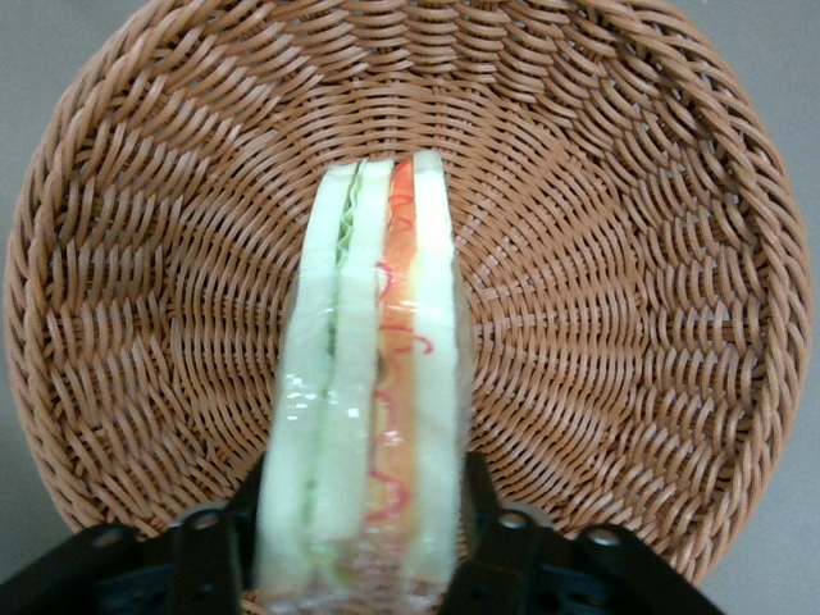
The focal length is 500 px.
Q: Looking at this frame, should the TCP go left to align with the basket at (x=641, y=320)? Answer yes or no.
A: no
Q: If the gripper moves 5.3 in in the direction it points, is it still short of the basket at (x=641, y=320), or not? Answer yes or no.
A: no
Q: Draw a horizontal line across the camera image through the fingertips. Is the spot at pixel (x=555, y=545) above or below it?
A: In the camera image, the spot at pixel (x=555, y=545) is below the fingertips.
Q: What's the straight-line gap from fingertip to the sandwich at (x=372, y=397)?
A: 0.049 m away.
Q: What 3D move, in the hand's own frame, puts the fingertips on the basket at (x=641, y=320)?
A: It's 0.115 m right, 0.039 m up and 0.066 m forward in the gripper's frame.
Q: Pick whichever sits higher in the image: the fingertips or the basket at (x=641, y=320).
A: In the image, the basket at (x=641, y=320) appears higher than the fingertips.
